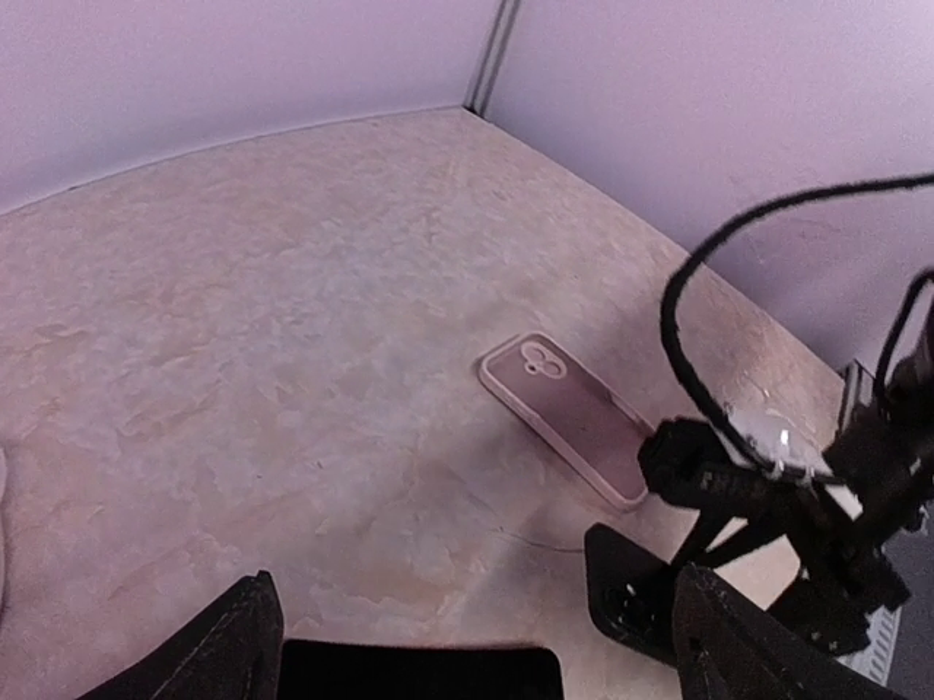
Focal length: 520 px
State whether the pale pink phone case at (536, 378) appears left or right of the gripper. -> Should be right.
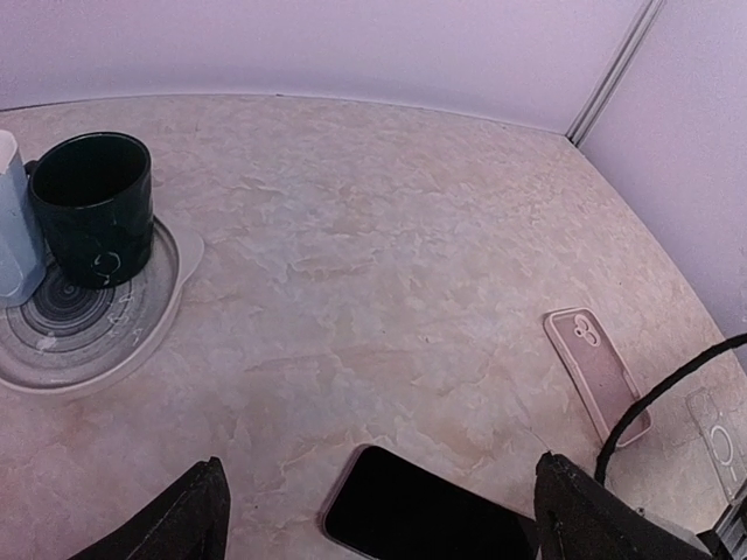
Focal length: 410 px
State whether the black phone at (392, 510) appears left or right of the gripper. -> Should be right.
